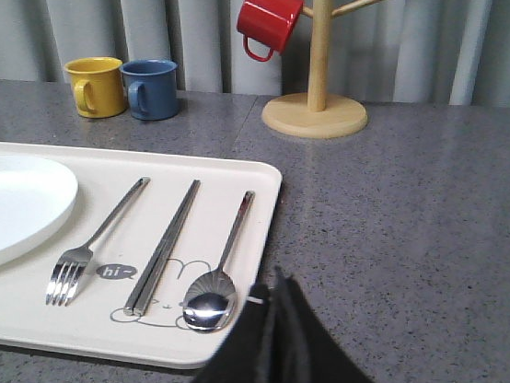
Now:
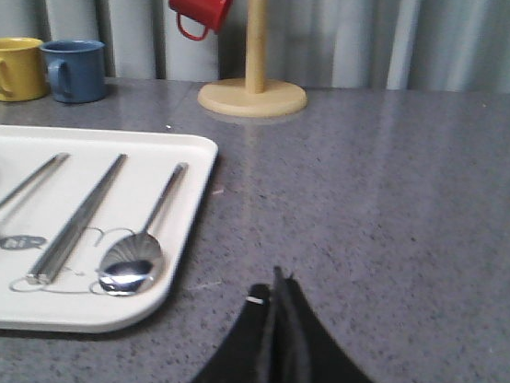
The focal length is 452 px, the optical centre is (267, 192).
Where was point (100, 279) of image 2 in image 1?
[185, 313]
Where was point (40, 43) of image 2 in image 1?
[120, 64]
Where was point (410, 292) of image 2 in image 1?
[463, 345]
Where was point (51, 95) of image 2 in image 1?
[129, 111]
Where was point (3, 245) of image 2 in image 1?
[101, 273]
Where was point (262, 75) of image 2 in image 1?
[324, 93]
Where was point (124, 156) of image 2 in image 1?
[198, 183]
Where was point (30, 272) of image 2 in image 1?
[127, 305]
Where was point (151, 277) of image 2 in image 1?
[227, 313]
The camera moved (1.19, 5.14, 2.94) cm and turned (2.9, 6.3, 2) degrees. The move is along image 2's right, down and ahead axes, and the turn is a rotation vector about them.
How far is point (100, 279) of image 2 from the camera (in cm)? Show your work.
Match in image 1: (185, 313)
Lens distortion: small
Corrected for the turn = (185, 313) rotated by (-2.9, -6.3, -2) degrees = (136, 345)
Parallax in y = 345 - 279 = 66 px
Pixels from centre = 345 - 192 = 153 px
Depth = (focal length · move down - pixels from centre · move ahead) / parallax = (452 · 5.14 - 153 · 2.94) / 66 = (2323.28 - 449.82) / 66 = 1873.46 / 66 = 28.4 cm
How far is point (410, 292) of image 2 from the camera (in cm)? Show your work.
Match in image 1: (463, 345)
Lens distortion: small
Corrected for the turn = (463, 345) rotated by (-2.9, -6.3, -2) degrees = (415, 358)
Parallax in y = 358 - 292 = 66 px
Pixels from centre = 358 - 192 = 166 px
Depth = (focal length · move down - pixels from centre · move ahead) / parallax = (452 · 5.14 - 166 · 2.94) / 66 = (2323.28 - 488.04) / 66 = 1835.24 / 66 = 27.8 cm
